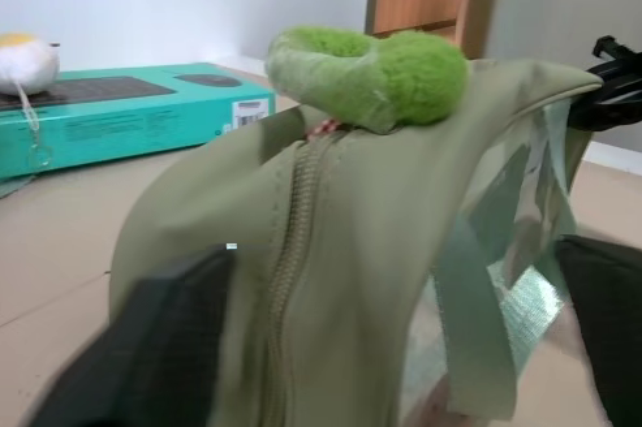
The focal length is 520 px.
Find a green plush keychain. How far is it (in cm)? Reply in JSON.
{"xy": [375, 85], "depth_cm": 11.6}
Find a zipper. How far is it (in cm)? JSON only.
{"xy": [309, 158], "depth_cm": 11.3}
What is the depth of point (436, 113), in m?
0.12
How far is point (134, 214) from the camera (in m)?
0.12
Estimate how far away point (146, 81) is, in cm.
52.6
